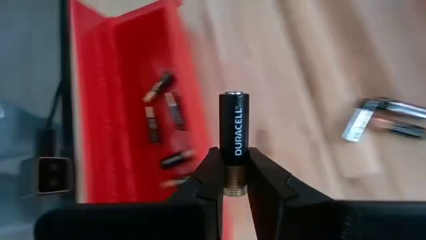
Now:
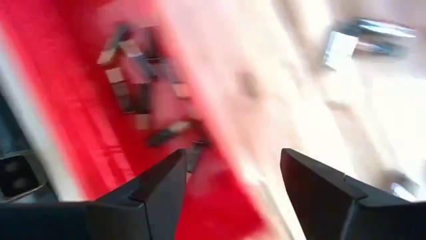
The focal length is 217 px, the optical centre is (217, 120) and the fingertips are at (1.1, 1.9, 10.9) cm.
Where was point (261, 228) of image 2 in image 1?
out of view
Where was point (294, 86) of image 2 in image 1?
[307, 149]
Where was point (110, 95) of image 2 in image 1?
[143, 127]
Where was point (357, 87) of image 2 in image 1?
[372, 161]
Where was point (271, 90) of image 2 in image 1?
[283, 148]
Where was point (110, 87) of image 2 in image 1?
[146, 120]
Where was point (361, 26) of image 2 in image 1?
[383, 105]
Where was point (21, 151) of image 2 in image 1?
[65, 158]
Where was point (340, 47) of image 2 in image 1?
[357, 121]
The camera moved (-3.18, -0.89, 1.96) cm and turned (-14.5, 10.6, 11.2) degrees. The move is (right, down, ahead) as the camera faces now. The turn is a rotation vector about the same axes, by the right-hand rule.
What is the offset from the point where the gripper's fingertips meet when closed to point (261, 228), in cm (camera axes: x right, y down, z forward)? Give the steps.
Same point in image 1: out of view, so can't triangulate
Depth ≈ 24.3 cm
Right of the camera = (x - centre x) * depth / focal length = (261 - 217) * 24.3 / 217 = 4.9 cm
Down from the camera = (y - centre y) * depth / focal length = (228 - 120) * 24.3 / 217 = 12.1 cm
Offset = (right, down, depth) - fingertips = (4.9, 12.1, 24.3) - (1.1, 1.9, 10.9) = (3.8, 10.2, 13.4) cm
Would closing now pinch that exact spot? no
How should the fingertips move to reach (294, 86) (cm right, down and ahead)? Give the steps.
Same point in image 1: (307, 149)
Lens distortion: small
Without the rotation = (307, 149) rotated by (14.5, -10.6, -11.2) degrees = (262, 81)
Disparity in x = 262 - 294 = -32 px
Pixels from centre = 262 - 217 = 45 px
Depth = (focal length * move right - pixels from centre * move ahead) / disparity = (217 * (-3.18) - 45 * 1.96) / (-32) = (-690.06 - 88.2) / (-32) = -778.26 / (-32) = 24.3 cm
Right of the camera = (x - centre x) * depth / focal length = (294 - 217) * 24.3 / 217 = 8.6 cm
Down from the camera = (y - centre y) * depth / focal length = (86 - 120) * 24.3 / 217 = -3.8 cm
Offset = (right, down, depth) - fingertips = (8.6, -3.8, 24.3) - (1.1, 1.9, 10.9) = (7.5, -5.7, 13.4) cm
Would closing now pinch that exact spot? no
